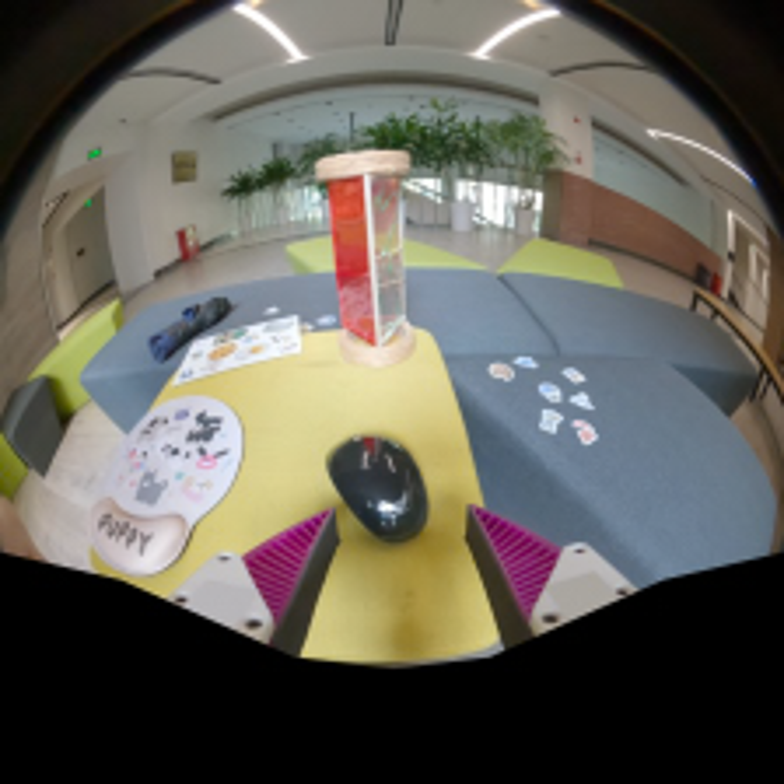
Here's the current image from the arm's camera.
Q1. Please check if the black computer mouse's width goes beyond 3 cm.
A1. Yes

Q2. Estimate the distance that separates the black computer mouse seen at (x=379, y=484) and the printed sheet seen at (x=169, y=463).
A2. Around 23.1 cm

